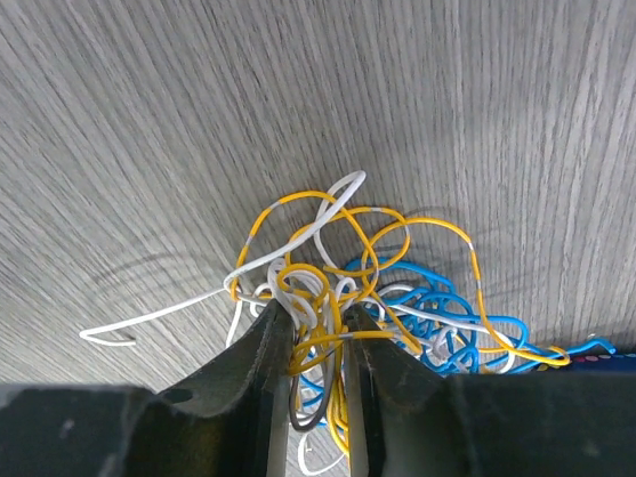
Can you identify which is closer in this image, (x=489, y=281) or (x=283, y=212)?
(x=283, y=212)

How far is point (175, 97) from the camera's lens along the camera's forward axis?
108 millimetres

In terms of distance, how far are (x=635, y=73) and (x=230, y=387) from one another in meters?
0.126

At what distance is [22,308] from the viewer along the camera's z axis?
149 mm

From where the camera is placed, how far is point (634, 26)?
0.108 m

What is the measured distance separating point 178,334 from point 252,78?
0.333 ft

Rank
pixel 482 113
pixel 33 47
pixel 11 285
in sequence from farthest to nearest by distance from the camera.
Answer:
pixel 11 285
pixel 482 113
pixel 33 47

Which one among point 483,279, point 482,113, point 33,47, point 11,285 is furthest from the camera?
point 483,279

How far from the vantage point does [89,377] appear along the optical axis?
0.178 meters

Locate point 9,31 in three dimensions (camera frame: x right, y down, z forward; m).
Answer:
(-0.064, -0.043, 0.095)

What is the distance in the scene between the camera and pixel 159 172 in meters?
0.120

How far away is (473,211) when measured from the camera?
0.465 ft

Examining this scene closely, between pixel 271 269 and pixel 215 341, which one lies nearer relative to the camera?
pixel 271 269

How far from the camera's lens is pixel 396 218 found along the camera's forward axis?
14.0 centimetres

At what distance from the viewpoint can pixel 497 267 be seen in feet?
0.527

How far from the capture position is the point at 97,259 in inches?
5.43

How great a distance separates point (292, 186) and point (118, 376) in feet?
0.374

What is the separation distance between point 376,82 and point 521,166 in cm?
5.3

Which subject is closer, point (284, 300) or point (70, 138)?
point (70, 138)

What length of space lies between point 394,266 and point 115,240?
0.088 metres

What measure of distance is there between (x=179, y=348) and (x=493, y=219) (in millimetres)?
124

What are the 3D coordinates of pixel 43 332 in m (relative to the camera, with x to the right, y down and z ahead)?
(-0.097, 0.033, 0.157)

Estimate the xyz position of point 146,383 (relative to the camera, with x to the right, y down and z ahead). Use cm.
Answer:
(-7.2, 6.1, 18.6)
